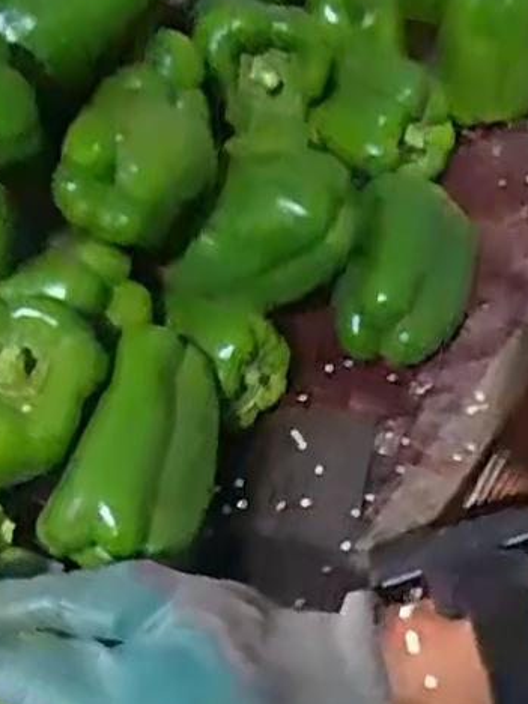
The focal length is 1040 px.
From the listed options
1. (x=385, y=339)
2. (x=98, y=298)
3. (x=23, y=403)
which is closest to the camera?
(x=23, y=403)

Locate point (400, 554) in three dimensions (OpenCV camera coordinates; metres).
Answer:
(0.068, 0.100, 0.504)

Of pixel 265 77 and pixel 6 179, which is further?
pixel 265 77

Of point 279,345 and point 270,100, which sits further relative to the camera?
point 270,100

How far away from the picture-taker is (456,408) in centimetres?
56.7

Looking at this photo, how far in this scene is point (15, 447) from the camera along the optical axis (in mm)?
439

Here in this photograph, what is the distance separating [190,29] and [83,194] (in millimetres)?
143

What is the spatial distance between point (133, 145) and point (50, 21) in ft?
0.238

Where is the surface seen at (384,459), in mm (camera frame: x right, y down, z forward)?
(63, 57, 542)

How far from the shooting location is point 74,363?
0.467 m

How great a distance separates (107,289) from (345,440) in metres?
0.148

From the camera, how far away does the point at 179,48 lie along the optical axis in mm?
575

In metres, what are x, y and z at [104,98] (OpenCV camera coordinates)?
(-0.077, -0.121, 0.524)

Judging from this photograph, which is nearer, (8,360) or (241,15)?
(8,360)

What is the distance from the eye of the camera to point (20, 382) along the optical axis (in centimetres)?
45.0

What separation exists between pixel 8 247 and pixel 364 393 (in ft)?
0.672

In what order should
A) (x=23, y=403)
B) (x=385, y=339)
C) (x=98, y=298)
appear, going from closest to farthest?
(x=23, y=403)
(x=98, y=298)
(x=385, y=339)

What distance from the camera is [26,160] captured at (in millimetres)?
488

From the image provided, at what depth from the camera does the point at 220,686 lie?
1.011ft

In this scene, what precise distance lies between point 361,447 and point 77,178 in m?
0.197

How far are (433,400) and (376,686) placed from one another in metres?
0.272

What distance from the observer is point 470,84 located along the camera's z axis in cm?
70.5

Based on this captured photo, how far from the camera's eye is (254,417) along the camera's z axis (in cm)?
53.9
